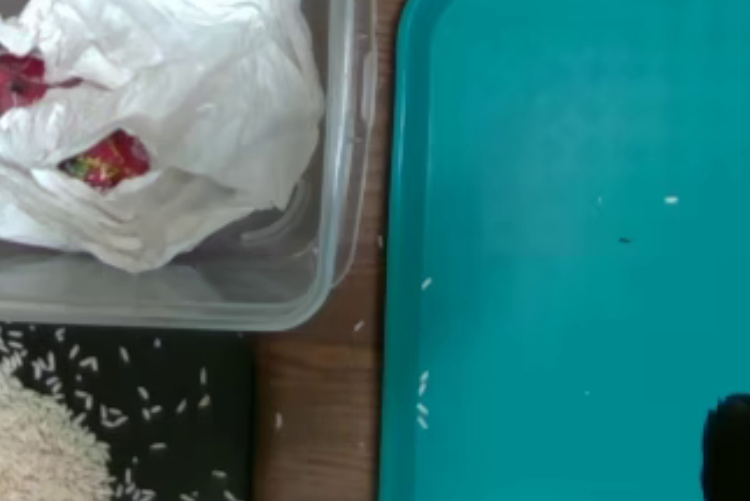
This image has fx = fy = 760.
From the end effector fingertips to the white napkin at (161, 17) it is 25.9 cm.
